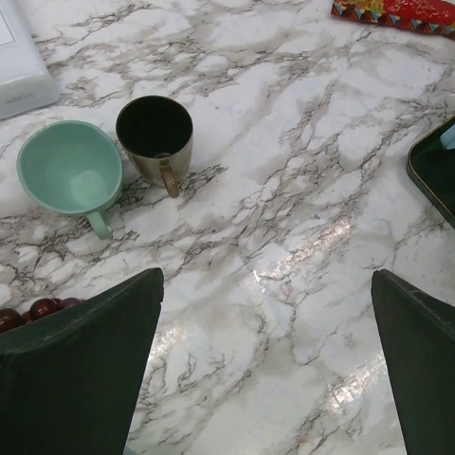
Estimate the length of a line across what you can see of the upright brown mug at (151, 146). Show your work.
True span ≈ 6.4 cm
Endpoints: (122, 146), (191, 146)
Apparent span = 191 − 122 = 69 px
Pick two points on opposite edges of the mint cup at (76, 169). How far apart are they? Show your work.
True span ≈ 9.8 cm
Endpoints: (25, 142), (120, 194)
Apparent span = √((120 − 25)² + (194 − 142)²) = 108 px
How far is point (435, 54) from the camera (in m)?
0.547
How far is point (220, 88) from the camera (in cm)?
46.1
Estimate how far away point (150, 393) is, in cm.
34.4
